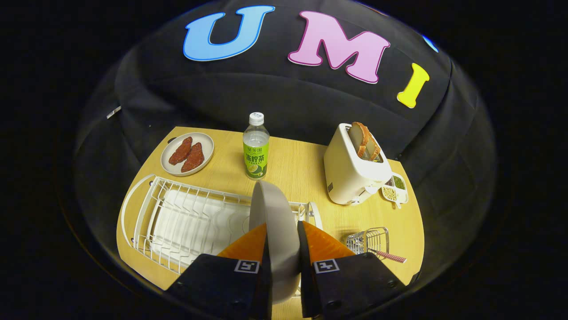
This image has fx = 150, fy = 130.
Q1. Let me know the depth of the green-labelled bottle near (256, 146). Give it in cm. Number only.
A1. 31.1

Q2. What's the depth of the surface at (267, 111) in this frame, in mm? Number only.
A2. 526

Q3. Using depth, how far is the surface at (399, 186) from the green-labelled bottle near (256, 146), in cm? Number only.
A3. 56.4

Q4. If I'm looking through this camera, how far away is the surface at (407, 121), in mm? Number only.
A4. 536

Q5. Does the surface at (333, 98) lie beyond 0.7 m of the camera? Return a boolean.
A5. false

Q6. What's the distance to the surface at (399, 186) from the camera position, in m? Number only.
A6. 0.464

